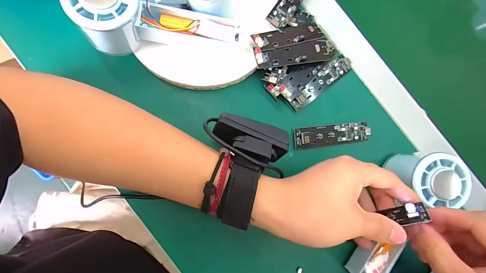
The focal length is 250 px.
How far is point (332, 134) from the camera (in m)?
0.281
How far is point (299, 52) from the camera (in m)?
0.273
